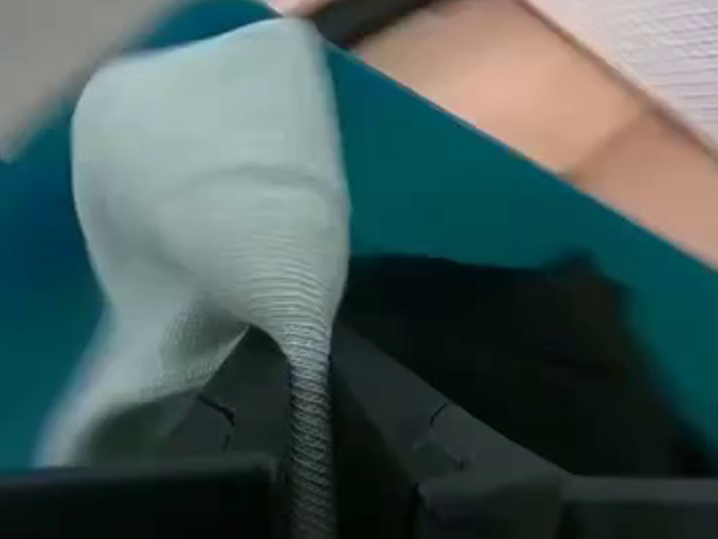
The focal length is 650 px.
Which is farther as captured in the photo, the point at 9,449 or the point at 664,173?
the point at 664,173

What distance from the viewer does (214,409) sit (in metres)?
0.073

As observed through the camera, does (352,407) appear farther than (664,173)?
No

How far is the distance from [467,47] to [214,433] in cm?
26.3

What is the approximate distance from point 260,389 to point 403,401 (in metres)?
0.017

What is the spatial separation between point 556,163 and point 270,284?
7.83 inches

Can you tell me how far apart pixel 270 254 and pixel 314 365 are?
0.022 m

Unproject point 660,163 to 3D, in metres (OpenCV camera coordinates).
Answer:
(0.117, -0.042, 0.276)

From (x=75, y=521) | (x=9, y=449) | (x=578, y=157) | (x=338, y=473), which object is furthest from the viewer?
(x=578, y=157)

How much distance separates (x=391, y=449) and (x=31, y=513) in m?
0.040

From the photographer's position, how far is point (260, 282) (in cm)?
10.0

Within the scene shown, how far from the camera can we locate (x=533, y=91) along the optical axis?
0.287 m

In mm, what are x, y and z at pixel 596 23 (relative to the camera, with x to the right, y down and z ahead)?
(98, -103, 285)

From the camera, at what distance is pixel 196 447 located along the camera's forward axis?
0.063 meters

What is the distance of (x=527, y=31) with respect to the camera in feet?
0.991

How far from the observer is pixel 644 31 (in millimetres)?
271

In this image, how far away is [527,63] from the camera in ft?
0.962

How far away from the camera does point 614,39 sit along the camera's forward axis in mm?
284

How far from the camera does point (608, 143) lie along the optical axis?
0.278m

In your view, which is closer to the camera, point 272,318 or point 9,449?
point 272,318

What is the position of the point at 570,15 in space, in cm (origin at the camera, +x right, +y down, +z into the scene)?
(9.0, -11.0, 29.2)

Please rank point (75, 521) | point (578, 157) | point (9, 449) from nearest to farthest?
point (75, 521) → point (9, 449) → point (578, 157)

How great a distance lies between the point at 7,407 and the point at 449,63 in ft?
0.730
